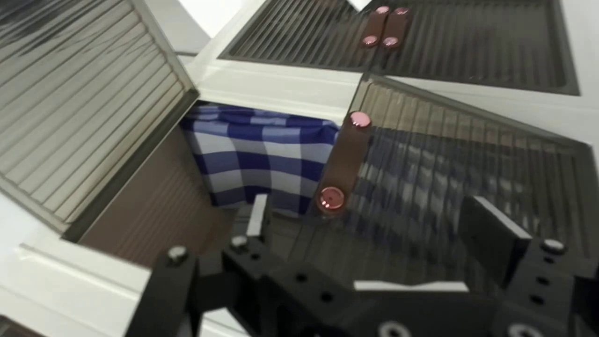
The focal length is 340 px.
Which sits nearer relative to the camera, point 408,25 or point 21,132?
point 21,132

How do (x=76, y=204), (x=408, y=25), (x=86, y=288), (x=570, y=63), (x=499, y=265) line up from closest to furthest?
(x=499, y=265), (x=86, y=288), (x=76, y=204), (x=570, y=63), (x=408, y=25)

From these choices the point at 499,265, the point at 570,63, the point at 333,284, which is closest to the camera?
the point at 333,284

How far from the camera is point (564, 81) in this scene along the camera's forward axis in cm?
32.9

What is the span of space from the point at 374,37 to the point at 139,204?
0.34m

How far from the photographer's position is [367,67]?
0.39m

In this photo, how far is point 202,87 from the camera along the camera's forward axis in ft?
1.35

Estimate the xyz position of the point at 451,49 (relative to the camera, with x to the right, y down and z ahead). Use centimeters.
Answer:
(17.3, -13.6, 39.1)

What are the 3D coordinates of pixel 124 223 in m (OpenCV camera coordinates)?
(-0.180, 0.056, 0.353)

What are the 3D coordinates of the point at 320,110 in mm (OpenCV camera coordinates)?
(21, -62, 359)

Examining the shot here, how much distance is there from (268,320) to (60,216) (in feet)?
0.82

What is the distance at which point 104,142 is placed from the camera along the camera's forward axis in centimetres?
30.8

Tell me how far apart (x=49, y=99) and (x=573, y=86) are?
45.4 cm

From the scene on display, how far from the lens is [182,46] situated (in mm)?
1143

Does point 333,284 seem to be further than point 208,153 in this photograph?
No

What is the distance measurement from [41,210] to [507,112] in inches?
15.68

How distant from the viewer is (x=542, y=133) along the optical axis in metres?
0.29

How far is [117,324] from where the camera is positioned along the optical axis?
8.88 inches

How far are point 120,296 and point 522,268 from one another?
241 mm

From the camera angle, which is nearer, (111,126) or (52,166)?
(52,166)

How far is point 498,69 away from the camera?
1.171 feet

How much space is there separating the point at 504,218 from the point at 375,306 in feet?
0.27

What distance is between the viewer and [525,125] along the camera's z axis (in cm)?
30.3
